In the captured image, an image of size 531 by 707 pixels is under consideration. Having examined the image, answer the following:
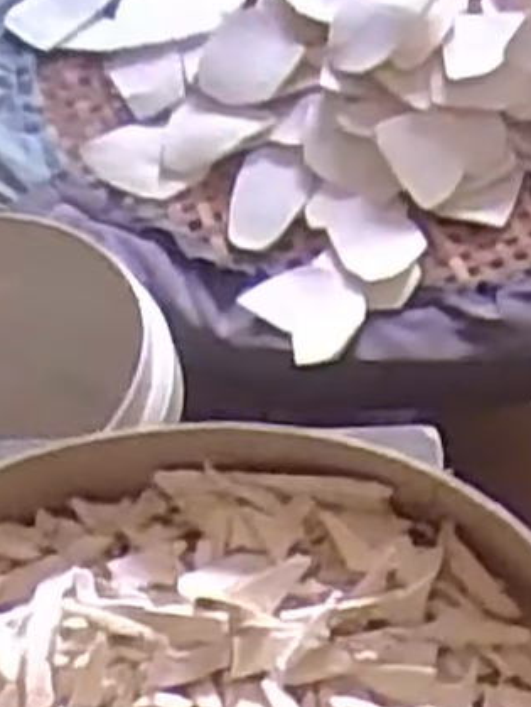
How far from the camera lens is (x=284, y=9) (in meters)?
1.022

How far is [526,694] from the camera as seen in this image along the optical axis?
1.331 feet

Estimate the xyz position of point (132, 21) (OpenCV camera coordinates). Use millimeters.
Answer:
(-105, -265, 1130)

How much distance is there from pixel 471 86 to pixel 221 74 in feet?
0.636

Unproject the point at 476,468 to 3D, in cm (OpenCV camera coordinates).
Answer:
(14.7, 8.0, 91.6)

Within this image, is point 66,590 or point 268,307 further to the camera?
point 268,307

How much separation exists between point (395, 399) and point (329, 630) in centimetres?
45.4

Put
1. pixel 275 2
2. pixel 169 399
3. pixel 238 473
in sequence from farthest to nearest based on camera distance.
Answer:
pixel 275 2 > pixel 169 399 > pixel 238 473

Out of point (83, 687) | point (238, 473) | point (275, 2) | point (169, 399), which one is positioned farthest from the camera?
point (275, 2)

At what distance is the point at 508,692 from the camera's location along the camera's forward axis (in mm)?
406

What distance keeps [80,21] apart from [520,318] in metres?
0.483

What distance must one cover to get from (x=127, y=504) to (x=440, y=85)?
0.519 meters

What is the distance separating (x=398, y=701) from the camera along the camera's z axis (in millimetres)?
411

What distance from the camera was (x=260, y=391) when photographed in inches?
34.43

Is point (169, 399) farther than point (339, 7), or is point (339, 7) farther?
point (339, 7)

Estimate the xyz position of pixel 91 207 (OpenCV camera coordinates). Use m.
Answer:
(-0.126, -0.105, 1.019)

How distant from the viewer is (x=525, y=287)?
869 mm

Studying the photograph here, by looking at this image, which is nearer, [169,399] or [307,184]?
[169,399]

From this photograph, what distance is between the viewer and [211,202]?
985mm

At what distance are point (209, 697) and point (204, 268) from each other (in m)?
0.554

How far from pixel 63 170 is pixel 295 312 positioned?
0.247 m

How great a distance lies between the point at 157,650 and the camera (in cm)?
42.1

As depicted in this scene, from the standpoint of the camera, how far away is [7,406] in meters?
0.953
